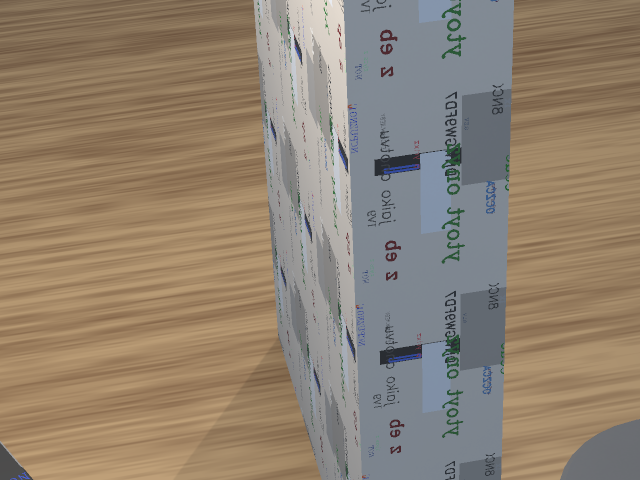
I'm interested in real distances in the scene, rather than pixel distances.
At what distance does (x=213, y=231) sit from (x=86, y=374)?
13.4cm

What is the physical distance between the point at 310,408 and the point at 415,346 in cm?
16.1

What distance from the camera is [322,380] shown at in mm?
656

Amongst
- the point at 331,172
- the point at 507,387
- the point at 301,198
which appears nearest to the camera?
the point at 331,172

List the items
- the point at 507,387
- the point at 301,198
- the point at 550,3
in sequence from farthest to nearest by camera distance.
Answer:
the point at 550,3 > the point at 507,387 > the point at 301,198

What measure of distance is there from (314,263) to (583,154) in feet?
1.132

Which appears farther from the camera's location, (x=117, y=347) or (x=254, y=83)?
(x=254, y=83)

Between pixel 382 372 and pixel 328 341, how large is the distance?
6.3 cm

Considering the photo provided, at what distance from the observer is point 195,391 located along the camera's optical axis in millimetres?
765

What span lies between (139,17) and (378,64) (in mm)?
637

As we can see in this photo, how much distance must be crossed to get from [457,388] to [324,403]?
10.0cm

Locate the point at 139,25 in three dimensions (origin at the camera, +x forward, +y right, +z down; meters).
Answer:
(1.096, -0.124, -0.147)

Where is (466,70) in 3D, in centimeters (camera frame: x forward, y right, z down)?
(50.2, 4.6, -5.3)

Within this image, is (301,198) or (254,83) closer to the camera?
(301,198)

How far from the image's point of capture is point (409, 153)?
1.688 ft

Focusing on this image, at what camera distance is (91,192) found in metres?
0.919

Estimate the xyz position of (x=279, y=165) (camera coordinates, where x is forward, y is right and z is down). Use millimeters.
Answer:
(691, -18, -32)

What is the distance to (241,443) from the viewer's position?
73.2 cm

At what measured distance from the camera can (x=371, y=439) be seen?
1.898 feet

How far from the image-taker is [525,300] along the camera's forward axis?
0.814 meters

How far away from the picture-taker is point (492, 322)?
0.560m

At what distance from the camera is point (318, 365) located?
0.662 meters

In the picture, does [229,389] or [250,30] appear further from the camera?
[250,30]
